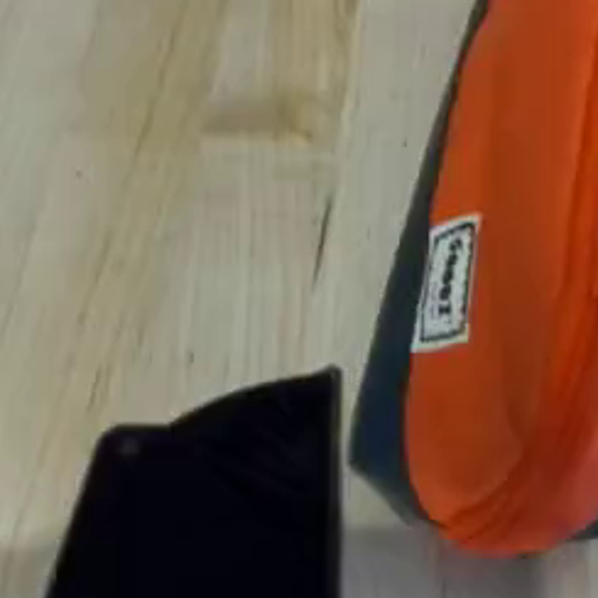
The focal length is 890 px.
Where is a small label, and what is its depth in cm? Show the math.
Location: (449, 280)
Edges: (438, 348), (459, 217)
Apparent size = sqrt((459 - 438)^2 + (348 - 217)^2) = 133 px
Actual size ≈ 3.6 cm
Distance = focal length * actual size / apparent size = 890 * 3.6 / 133 = 24.1 cm
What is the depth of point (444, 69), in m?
0.316
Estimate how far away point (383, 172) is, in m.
0.301
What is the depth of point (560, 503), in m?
0.209
